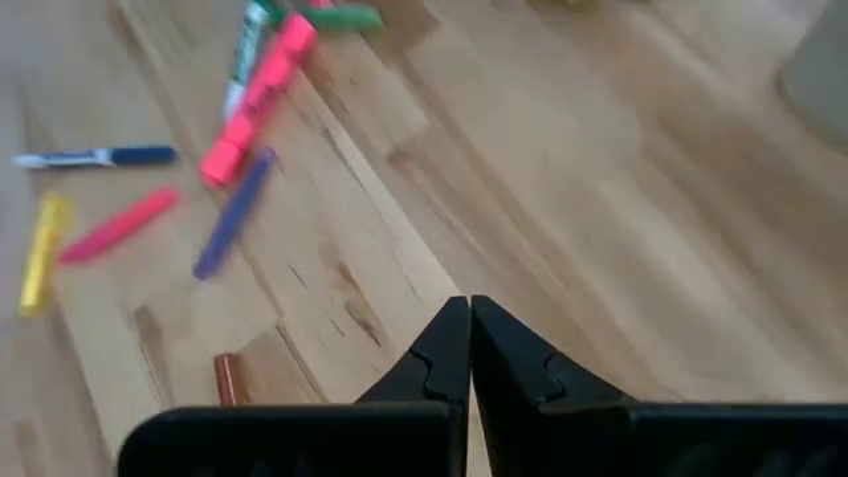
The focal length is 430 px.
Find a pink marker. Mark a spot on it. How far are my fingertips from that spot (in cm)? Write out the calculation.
Where the fingertips would meet: at (474, 312), depth ≈ 10.9 cm
Pink marker: at (113, 231), depth ≈ 27.8 cm
Ahead = object depth - fingertip depth = 27.8 - 10.9 = 16.9 cm
Right of the fingertips ≈ -22.0 cm
Down from the fingertips ≈ -2.4 cm
Total distance = √(ahead² + right² + down²) = √(16.9² + (-22.0)² + (-2.4)²) = 27.8 cm
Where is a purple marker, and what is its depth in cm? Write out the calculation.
Position in the image: (236, 210)
Edge pixels: (199, 279), (269, 148)
Size in pixels = √((269 - 199)² + (279 - 148)²) = 149 px
Actual size ≈ 9.1 cm
Depth = focal length · actual size / size in pixels = 430 · 9.1 / 149 = 26.3 cm
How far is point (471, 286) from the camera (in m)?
0.223
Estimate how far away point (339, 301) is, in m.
0.237
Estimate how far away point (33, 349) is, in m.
0.277
